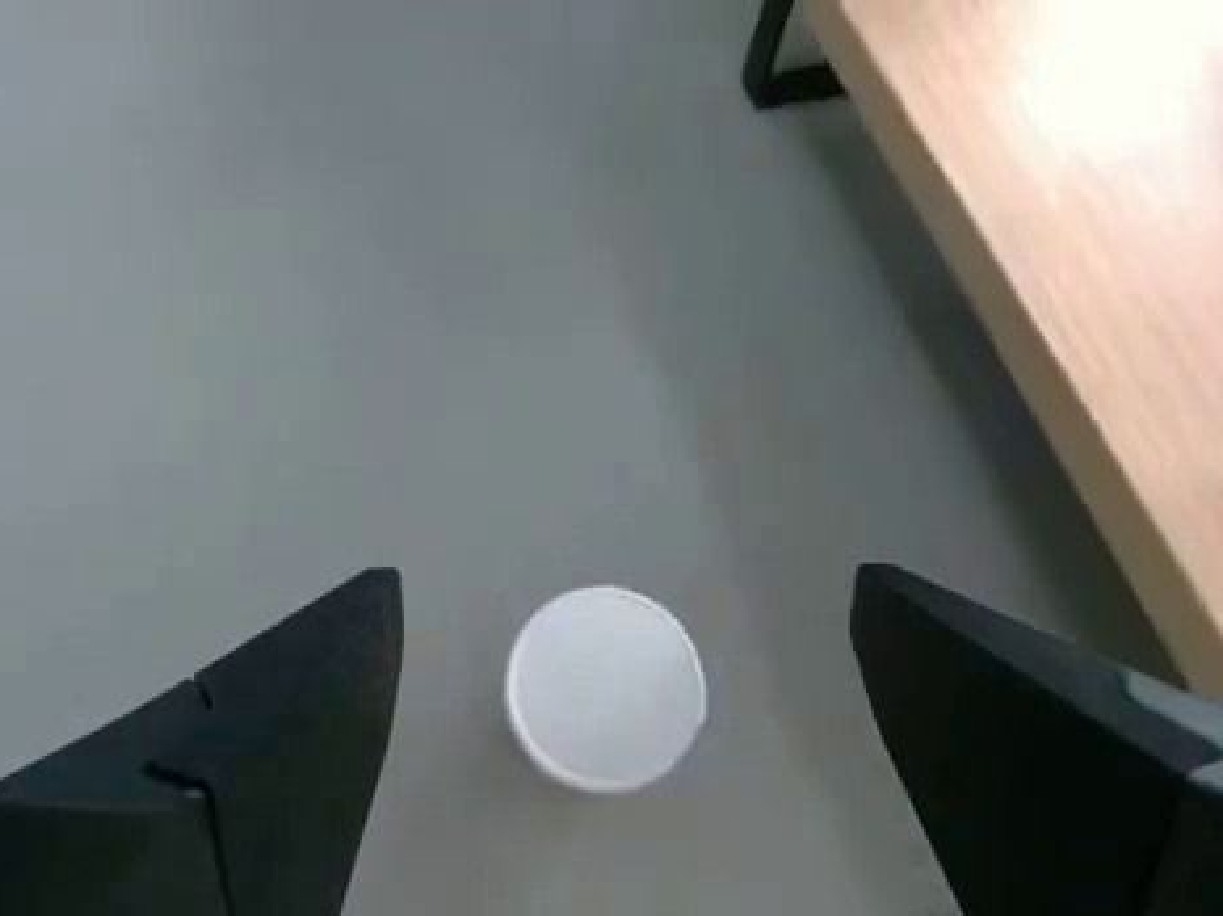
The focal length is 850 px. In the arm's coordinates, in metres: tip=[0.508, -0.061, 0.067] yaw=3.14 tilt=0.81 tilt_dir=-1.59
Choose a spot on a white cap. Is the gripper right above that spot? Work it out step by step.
White cap: pixel (604, 691)
Spot straight below the gripper: (639, 629)
Gap right in the picture ≈ -0.005 m
Gap up in the picture ≈ -0.008 m
Picture right, in the arm's axes = (cos(yaw), sin(yaw)) = (cos(3.14), sin(3.14)) = (-1.000, 0.002)
Picture up, in the arm's axes = (-sin(yaw), cos(yaw)) = (-0.002, -1.000)
Move = gap right × picture right + gap up × picture up = -0.005 × (-1.000, 0.002) + (-0.008) × (-0.002, -1.000) = (0.005, 0.008) m
Goal = tip + move = (0.508, -0.061) + (0.005, 0.008) = (0.513, -0.053) m
Length of the move = √(0.005² + 0.008²) = 0.009 m
Lined up (within 0.02 m)? 0.009 < 0.02, so yes
